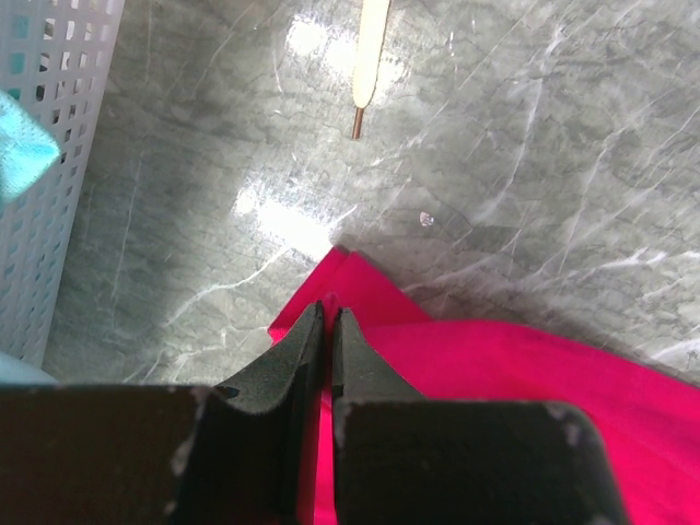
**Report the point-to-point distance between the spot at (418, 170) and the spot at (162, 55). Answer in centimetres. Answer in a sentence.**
Going straight from the spot at (418, 170) to the spot at (162, 55) covers 12.8cm.

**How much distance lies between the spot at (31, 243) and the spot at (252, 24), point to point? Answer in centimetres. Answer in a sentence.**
The spot at (252, 24) lies at a distance from the spot at (31, 243) of about 13.4cm.

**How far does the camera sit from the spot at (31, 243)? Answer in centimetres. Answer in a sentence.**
The distance between the lens and the spot at (31, 243) is 18.2cm.

